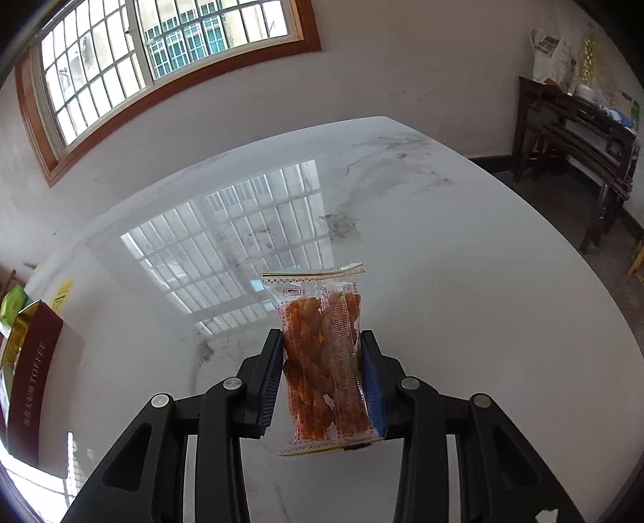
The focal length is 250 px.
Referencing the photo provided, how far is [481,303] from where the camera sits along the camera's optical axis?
13.7cm

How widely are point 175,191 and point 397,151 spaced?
37.7 cm

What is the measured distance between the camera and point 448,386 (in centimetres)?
10.9

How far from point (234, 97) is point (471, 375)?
1144 millimetres

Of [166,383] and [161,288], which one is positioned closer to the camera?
[166,383]

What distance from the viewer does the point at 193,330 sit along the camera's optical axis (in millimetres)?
162

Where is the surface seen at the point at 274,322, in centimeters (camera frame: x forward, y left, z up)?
(15.7, 3.0, -3.2)

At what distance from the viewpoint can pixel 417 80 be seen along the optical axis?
2.944 ft

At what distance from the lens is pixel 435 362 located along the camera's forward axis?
0.120 metres

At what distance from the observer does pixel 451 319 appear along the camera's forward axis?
0.445 feet

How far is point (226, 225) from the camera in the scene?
0.816 ft

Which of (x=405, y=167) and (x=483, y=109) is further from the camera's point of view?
(x=483, y=109)

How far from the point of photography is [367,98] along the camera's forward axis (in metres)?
0.941

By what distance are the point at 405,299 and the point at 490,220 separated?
128mm

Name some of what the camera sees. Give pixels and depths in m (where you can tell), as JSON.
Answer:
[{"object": "window", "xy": [161, 52]}, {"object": "white marble table", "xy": [443, 282], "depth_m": 0.155}]

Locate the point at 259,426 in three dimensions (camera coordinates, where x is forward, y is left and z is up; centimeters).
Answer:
(6.4, 1.9, -4.7)

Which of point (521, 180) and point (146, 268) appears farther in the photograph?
point (521, 180)

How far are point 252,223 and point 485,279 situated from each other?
0.707 ft
